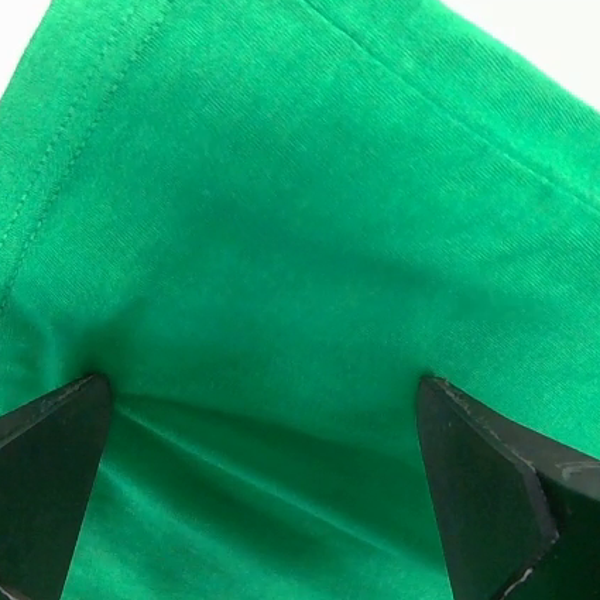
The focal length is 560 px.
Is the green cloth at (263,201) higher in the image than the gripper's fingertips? yep
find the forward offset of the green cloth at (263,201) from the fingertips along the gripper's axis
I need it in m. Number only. 0.029
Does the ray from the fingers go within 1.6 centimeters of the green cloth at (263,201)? nope
